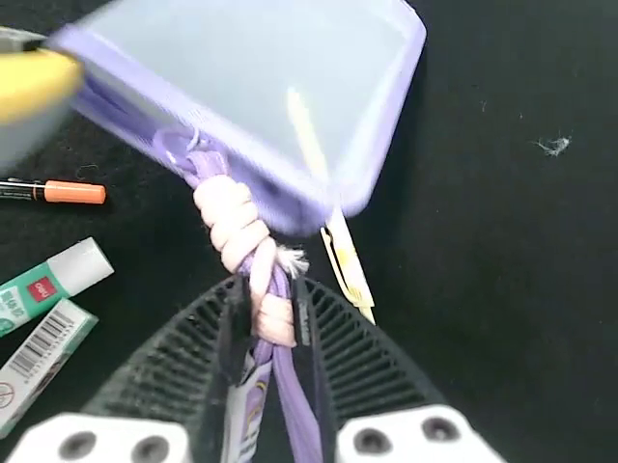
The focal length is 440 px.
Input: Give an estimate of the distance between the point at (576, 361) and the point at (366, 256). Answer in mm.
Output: about 130 mm
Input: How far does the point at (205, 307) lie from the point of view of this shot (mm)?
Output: about 104 mm
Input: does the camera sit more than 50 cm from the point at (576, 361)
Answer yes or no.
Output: no
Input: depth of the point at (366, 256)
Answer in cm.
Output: about 24.1 cm
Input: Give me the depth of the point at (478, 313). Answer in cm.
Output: about 24.2 cm
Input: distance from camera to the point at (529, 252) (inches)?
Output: about 10.2 in
